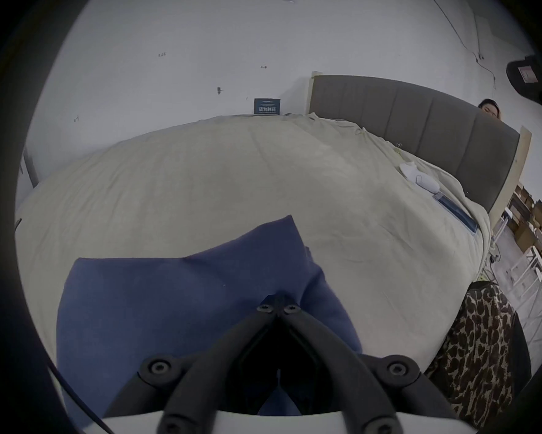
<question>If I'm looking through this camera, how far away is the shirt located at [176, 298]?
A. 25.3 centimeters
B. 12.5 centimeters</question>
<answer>B</answer>
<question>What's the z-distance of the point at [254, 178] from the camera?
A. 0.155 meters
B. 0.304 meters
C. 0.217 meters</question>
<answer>B</answer>
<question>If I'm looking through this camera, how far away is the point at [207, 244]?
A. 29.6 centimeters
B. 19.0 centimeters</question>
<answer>B</answer>
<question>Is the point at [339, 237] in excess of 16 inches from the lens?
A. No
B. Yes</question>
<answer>A</answer>
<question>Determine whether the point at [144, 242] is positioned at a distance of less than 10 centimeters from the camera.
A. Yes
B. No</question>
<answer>B</answer>
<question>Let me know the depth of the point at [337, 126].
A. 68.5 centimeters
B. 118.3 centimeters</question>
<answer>A</answer>
